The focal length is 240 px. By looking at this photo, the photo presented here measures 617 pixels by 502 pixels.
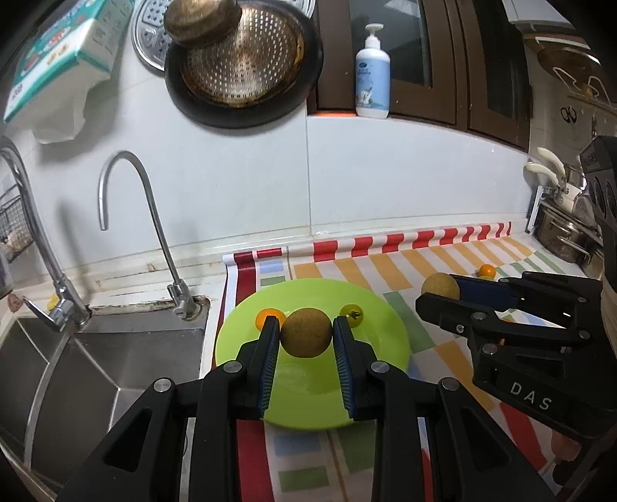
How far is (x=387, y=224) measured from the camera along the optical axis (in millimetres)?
434

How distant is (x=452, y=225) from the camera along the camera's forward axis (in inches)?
17.66

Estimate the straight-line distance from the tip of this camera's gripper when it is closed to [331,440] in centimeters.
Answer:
13.4

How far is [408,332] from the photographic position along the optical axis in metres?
0.275

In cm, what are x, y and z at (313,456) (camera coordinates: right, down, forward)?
(0.7, 17.0, 15.7)

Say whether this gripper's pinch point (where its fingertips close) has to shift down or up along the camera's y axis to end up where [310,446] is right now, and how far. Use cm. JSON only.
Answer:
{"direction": "down", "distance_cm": 13.0}

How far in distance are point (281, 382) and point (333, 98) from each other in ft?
1.475

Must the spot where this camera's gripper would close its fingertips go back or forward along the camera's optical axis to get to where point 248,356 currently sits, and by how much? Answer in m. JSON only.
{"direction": "back", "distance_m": 0.042}

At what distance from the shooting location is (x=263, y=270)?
40.9 centimetres

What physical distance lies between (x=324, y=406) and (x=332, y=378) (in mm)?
38

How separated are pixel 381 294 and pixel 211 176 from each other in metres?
0.319

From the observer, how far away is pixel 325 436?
0.174 meters

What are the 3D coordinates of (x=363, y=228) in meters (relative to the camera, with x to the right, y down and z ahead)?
(0.107, -0.064, 0.433)

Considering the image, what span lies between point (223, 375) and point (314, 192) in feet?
1.145

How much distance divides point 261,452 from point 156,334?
0.251 metres

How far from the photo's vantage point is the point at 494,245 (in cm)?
45.4

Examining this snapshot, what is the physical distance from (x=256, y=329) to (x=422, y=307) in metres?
0.205

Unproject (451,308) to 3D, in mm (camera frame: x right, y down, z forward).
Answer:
(83, 26, 115)

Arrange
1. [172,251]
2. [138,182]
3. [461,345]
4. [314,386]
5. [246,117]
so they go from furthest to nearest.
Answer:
[172,251]
[138,182]
[246,117]
[461,345]
[314,386]

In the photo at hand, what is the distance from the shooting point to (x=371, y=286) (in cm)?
35.9

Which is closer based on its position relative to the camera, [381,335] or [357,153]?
[381,335]

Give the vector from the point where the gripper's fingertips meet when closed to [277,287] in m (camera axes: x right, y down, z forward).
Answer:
(-0.041, 0.001, 0.208)

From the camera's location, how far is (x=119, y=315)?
0.330m

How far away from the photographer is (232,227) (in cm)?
38.6

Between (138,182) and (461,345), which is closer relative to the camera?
(461,345)

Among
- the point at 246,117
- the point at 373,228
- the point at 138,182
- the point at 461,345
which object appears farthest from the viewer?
the point at 373,228
